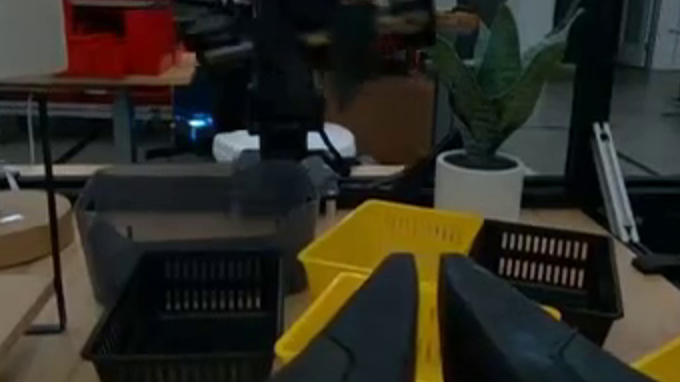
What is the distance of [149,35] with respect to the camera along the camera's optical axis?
2180mm

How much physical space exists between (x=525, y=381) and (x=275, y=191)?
2.137 ft

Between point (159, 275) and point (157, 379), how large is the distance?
0.455 feet

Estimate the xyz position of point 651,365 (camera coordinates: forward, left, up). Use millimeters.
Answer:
(350, -173, -97)

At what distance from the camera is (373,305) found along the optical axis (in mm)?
83

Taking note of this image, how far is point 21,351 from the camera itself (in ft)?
1.62

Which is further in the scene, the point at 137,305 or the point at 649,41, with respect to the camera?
the point at 649,41

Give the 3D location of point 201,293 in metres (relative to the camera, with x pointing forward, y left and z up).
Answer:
(0.520, 0.109, -0.080)

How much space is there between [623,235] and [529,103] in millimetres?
180

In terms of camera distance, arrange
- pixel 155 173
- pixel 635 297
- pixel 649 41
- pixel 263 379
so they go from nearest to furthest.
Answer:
pixel 263 379, pixel 635 297, pixel 155 173, pixel 649 41

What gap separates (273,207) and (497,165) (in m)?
0.25

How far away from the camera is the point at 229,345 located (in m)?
0.50

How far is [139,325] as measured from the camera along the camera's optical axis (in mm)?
482

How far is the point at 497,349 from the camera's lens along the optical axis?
0.07 meters

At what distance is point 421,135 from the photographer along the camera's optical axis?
2414 millimetres

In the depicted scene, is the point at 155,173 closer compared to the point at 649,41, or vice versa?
the point at 155,173

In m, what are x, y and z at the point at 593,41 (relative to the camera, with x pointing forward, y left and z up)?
(0.697, -0.281, 0.166)

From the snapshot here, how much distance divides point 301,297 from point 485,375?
19.42 inches

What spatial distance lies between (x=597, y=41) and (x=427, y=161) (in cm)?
23.9

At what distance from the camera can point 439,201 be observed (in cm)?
71.0

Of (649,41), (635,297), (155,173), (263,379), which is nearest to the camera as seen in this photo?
(263,379)

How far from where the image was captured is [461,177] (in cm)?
67.9
